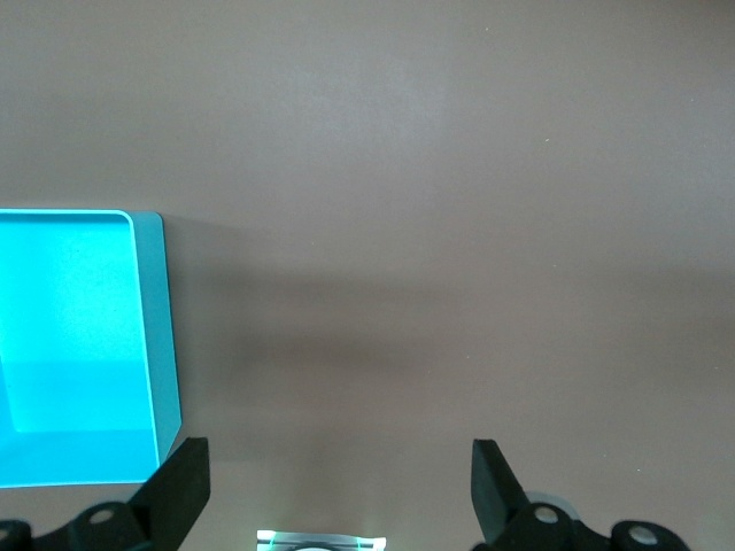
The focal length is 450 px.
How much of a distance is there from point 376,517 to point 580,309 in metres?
0.436

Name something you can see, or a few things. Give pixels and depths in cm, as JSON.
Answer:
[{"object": "blue bin", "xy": [155, 333], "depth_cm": 51.9}]

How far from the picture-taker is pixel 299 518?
2.208 ft

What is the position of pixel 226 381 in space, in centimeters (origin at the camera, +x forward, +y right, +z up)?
(61.3, -19.9, -14.0)

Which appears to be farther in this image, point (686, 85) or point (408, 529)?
point (408, 529)

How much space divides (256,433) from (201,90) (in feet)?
1.508

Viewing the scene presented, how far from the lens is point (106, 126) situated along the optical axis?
528 mm

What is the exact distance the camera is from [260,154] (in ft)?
1.794

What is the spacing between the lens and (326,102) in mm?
538

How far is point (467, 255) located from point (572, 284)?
155 mm

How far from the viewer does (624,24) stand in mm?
538

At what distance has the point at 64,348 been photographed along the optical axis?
58.7 centimetres

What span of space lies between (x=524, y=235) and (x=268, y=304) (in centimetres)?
35.3

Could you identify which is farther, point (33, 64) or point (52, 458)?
point (52, 458)

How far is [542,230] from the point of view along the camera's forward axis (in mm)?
592

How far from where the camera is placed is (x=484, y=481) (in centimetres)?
13.3

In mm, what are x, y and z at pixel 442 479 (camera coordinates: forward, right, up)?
(672, 108, -301)

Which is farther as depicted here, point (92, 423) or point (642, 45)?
point (92, 423)
